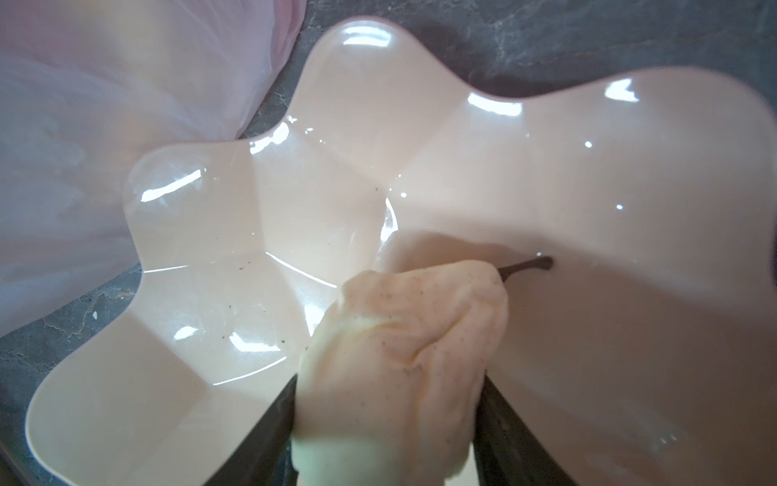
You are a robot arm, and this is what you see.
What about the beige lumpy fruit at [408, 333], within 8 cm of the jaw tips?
Yes

